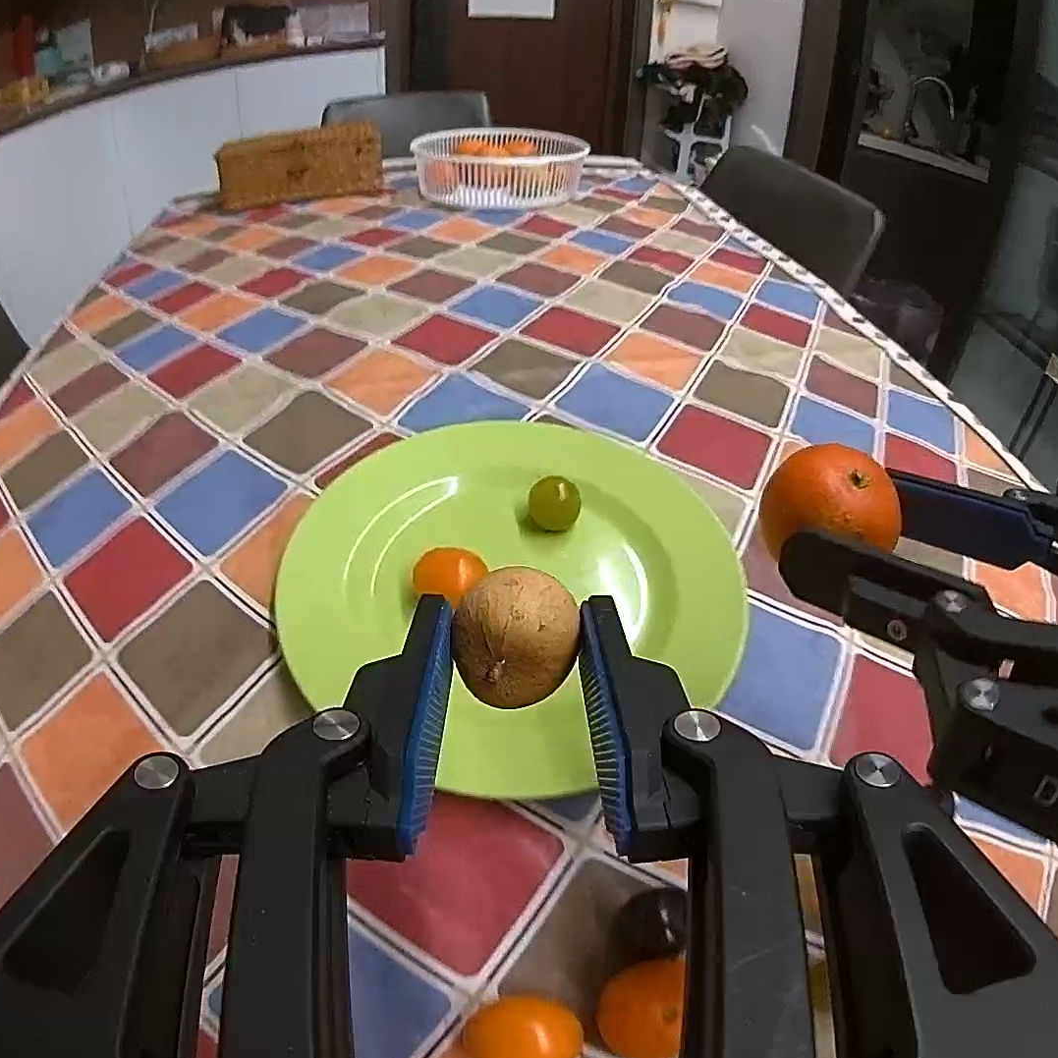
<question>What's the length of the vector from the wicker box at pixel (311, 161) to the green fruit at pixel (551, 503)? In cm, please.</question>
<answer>approximately 72.9 cm</answer>
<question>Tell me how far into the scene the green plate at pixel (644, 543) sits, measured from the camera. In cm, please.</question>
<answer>approximately 30.2 cm</answer>
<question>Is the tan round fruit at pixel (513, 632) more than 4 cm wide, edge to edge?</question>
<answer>nope</answer>
